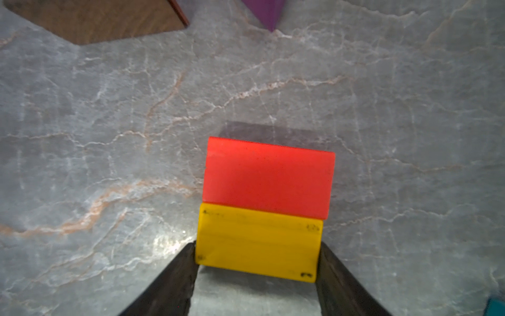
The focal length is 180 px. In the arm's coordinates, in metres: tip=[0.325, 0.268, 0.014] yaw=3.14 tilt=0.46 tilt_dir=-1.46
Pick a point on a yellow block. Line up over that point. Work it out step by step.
Yellow block: pixel (258, 240)
Where the gripper would land: (253, 256)
Gap right in the image ~ 0.003 m
Gap up in the image ~ 0.014 m
Image right, in the arm's axes = (cos(yaw), sin(yaw)) = (cos(3.14), sin(3.14)) = (-1.000, 0.002)
Image up, in the arm's axes = (-sin(yaw), cos(yaw)) = (-0.002, -1.000)
Move = gap right * image right + gap up * image up = 0.003 * (-1.000, 0.002) + 0.014 * (-0.002, -1.000) = (-0.003, -0.014) m
Goal = tip + move = (0.325, 0.268) + (-0.003, -0.014) = (0.322, 0.254) m
Distance to move = sqrt((-0.003)**2 + (-0.014)**2) = 0.014 m
Lined up before the move (within 0.02 m)? 0.014 < 0.02, so yes
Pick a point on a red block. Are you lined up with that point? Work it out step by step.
Red block: pixel (269, 177)
Where the gripper would land: (253, 256)
Gap right in the image ~ 0.008 m
Gap up in the image ~ 0.041 m
Image right, in the arm's axes = (cos(yaw), sin(yaw)) = (cos(3.14), sin(3.14)) = (-1.000, 0.002)
Image up, in the arm's axes = (-sin(yaw), cos(yaw)) = (-0.002, -1.000)
Move = gap right * image right + gap up * image up = 0.008 * (-1.000, 0.002) + 0.041 * (-0.002, -1.000) = (-0.008, -0.041) m
Goal = tip + move = (0.325, 0.268) + (-0.008, -0.041) = (0.317, 0.227) m
Distance to move = sqrt((-0.008)**2 + (-0.041)**2) = 0.042 m
Lined up (within 0.02 m)? 0.042 >= 0.02, so no
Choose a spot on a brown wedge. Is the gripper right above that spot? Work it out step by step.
Brown wedge: pixel (95, 18)
Where the gripper would land: (253, 256)
Gap right in the image ~ -0.074 m
Gap up in the image ~ 0.111 m
Image right, in the arm's axes = (cos(yaw), sin(yaw)) = (cos(3.14), sin(3.14)) = (-1.000, 0.002)
Image up, in the arm's axes = (-sin(yaw), cos(yaw)) = (-0.002, -1.000)
Move = gap right * image right + gap up * image up = -0.074 * (-1.000, 0.002) + 0.111 * (-0.002, -1.000) = (0.074, -0.111) m
Goal = tip + move = (0.325, 0.268) + (0.074, -0.111) = (0.399, 0.157) m
Distance to move = sqrt(0.074**2 + (-0.111)**2) = 0.133 m
Lined up (within 0.02 m)? 0.133 >= 0.02, so no
